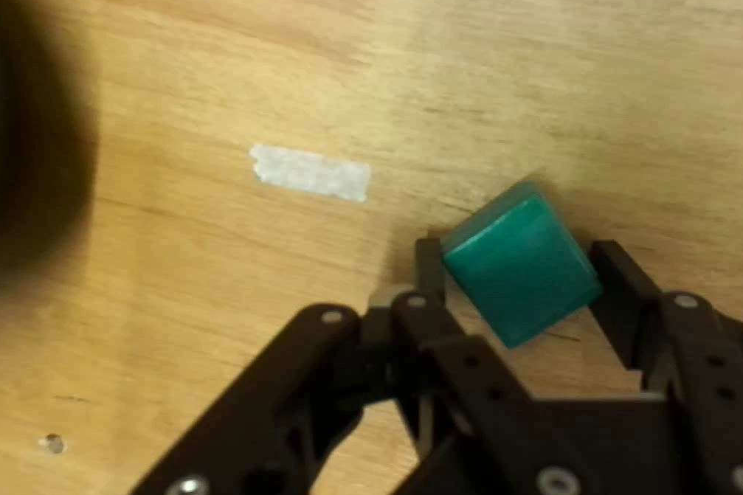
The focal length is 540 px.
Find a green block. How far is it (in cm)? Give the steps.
Location: (524, 270)
Endpoints: (471, 302), (569, 231)
Size in the image = √((569 - 471)² + (302 - 231)²) = 121 px
Physical size ≈ 3.4 cm
Depth = focal length × physical size / size in the image = 540 × 3.4 / 121 = 15.2 cm
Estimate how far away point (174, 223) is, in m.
0.196
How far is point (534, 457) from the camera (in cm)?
7.2
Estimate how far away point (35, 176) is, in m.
0.203
